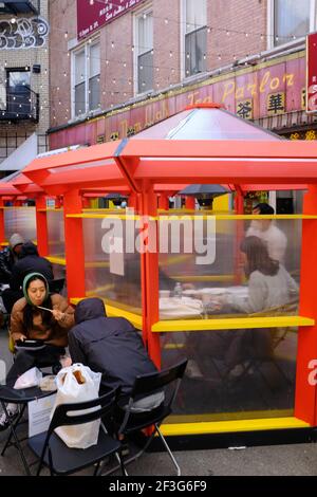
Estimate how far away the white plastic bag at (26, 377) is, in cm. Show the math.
Edges: (15, 389), (41, 371)
True span ≈ 25.2 cm
Span in the image = sqrt((41 - 15)^2 + (389 - 371)^2) = 32 px
Focal length ≈ 510 px
Distance from the camera = focal length * true span / span in the image = 510 * 25.2 / 32 = 401.6 cm
